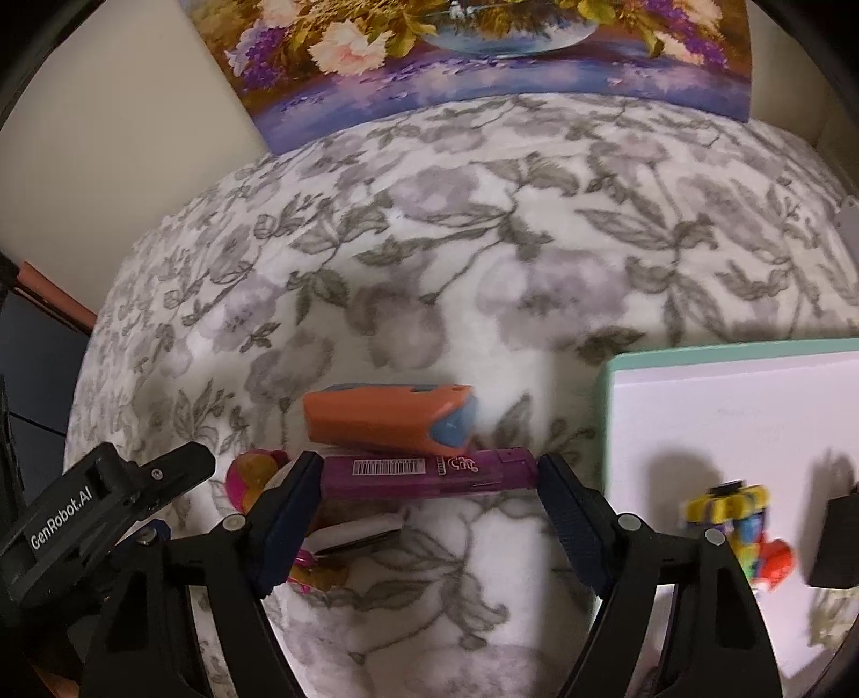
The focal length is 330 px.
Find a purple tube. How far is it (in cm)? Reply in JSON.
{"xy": [505, 469], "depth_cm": 11.1}
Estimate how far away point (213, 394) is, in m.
0.201
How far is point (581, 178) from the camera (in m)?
0.172
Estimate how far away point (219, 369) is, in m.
0.208
